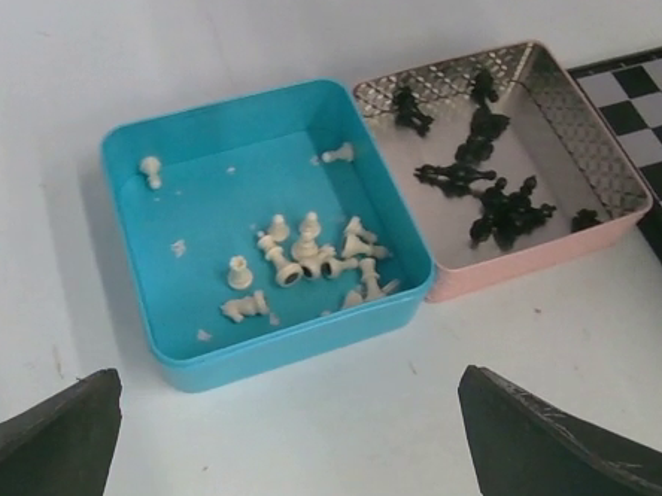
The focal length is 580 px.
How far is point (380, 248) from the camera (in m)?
0.422
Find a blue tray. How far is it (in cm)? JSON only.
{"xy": [239, 157], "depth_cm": 46.2}
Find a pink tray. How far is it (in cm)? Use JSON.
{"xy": [556, 142], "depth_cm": 47.6}
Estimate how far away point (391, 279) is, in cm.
41.3
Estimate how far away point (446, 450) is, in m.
0.375
